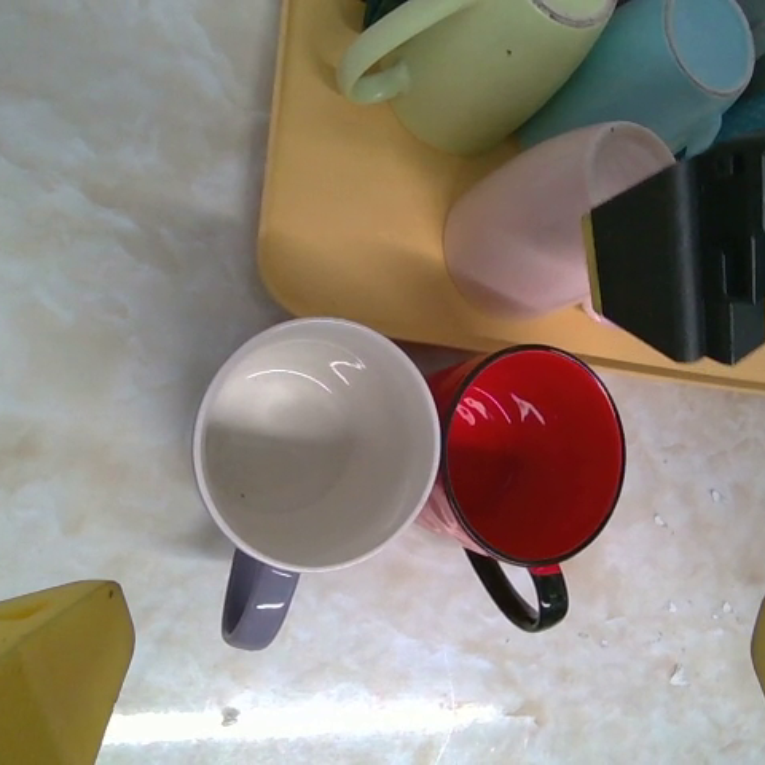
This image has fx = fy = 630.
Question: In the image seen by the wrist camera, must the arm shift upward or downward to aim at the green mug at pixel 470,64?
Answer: up

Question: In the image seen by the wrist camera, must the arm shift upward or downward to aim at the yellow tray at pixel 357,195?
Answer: up

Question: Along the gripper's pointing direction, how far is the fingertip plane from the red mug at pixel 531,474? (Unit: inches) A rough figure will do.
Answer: 8

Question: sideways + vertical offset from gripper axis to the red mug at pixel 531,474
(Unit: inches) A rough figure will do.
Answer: right by 2, down by 4

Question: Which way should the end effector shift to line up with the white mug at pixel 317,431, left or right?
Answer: left

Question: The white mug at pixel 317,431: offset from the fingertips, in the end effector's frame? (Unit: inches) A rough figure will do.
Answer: left by 2, down by 3, forward by 7

